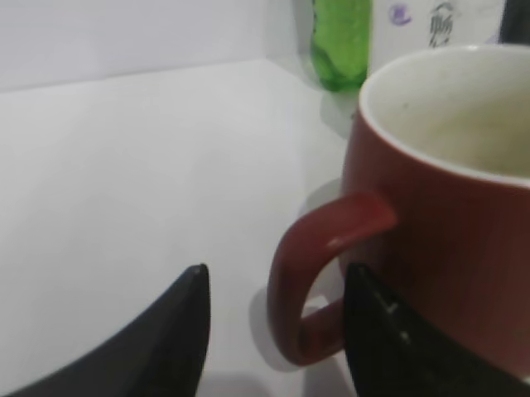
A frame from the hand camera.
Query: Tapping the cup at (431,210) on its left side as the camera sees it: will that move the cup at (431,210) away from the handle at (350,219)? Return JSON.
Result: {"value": "yes"}
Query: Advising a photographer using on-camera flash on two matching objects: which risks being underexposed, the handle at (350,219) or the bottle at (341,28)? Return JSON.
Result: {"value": "the bottle"}
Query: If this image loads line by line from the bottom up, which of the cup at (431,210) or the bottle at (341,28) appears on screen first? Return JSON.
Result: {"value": "the cup"}
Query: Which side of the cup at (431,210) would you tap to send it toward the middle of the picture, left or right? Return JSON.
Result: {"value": "right"}
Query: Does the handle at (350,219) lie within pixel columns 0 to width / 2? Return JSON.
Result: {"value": "no"}
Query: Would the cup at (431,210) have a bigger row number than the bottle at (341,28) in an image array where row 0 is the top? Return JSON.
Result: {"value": "yes"}
